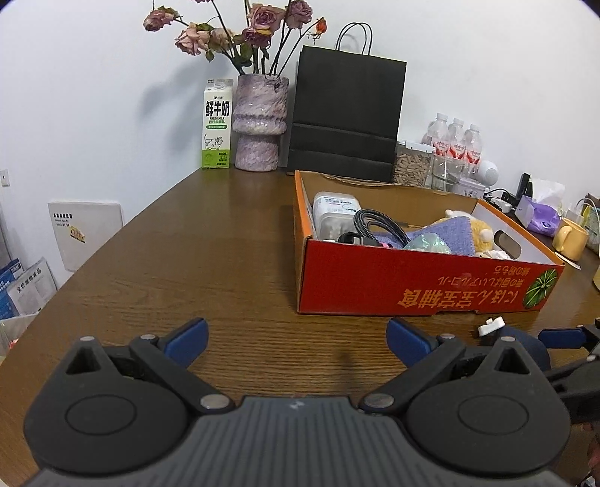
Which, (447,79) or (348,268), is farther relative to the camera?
(447,79)

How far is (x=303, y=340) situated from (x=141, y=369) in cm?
14.8

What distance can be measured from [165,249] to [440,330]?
310 millimetres

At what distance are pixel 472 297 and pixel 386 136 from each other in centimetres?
49.4

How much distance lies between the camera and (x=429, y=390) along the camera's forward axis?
0.059m

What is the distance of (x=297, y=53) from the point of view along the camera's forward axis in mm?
603

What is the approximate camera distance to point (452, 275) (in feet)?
0.702

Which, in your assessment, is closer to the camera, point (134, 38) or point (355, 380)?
point (355, 380)

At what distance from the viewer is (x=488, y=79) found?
592mm

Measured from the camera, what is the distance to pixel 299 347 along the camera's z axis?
0.671 ft

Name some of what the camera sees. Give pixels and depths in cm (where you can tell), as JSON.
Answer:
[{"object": "white container", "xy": [335, 210], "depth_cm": 34.3}, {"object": "milk carton", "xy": [216, 129], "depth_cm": 62.3}, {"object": "coiled black cable", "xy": [380, 222]}, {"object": "black bag", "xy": [344, 116], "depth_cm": 59.5}, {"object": "yellow mug", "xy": [569, 240]}]

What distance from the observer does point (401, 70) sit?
0.523 m

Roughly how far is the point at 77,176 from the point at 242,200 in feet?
2.616

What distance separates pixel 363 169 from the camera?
0.644m

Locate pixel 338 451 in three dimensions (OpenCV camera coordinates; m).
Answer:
(0.008, 0.038, 0.043)

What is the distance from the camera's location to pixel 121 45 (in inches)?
22.08

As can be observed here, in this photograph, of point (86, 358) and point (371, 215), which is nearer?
point (86, 358)

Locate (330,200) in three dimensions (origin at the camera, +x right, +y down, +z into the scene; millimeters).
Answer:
(42, -67, 367)
